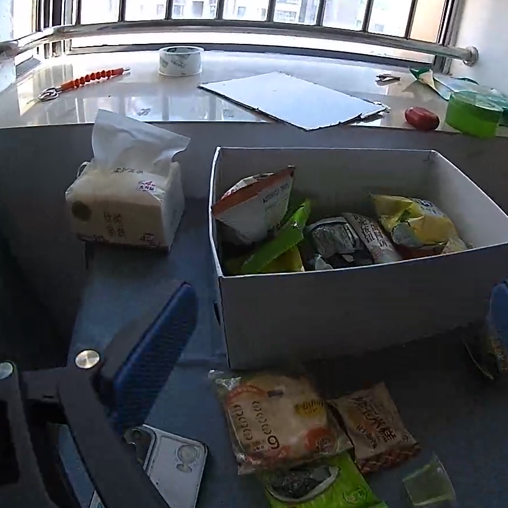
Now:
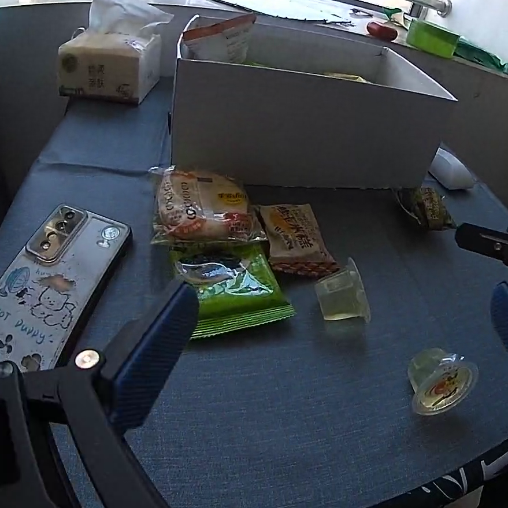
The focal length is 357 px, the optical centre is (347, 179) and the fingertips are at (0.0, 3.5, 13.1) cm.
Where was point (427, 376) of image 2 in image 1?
out of view
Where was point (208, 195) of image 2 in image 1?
[284, 412]
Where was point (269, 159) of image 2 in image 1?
[334, 340]
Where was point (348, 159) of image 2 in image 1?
[416, 320]
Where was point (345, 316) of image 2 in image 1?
[432, 501]
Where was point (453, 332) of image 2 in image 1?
out of view
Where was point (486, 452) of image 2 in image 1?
out of view
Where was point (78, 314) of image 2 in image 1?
out of view
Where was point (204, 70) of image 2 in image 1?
[252, 283]
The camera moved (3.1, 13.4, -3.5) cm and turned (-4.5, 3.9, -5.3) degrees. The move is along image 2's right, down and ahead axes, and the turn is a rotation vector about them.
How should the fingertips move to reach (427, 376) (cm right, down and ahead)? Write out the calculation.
Same point in image 1: out of view, so can't triangulate
Estimated depth ≈ 18.5 cm
Right of the camera ≈ 4.8 cm
Down from the camera ≈ 11.7 cm
From the fingertips = (right, down, depth) - fingertips = (4.8, 11.7, 18.5) - (0.0, 3.5, 13.1) = (4.8, 8.2, 5.4) cm
If I closed now, would that point be between the fingertips? no
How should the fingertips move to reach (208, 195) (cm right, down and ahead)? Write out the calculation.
Same point in image 1: (284, 412)
Lens distortion: too large to triangulate
Estimated depth ≈ 25.8 cm
Right of the camera ≈ -10.6 cm
Down from the camera ≈ 1.2 cm
From the fingertips = (right, down, depth) - fingertips = (-10.6, 1.2, 25.8) - (0.0, 3.5, 13.1) = (-10.6, -2.3, 12.7) cm
If I closed now, would that point be between the fingertips? no
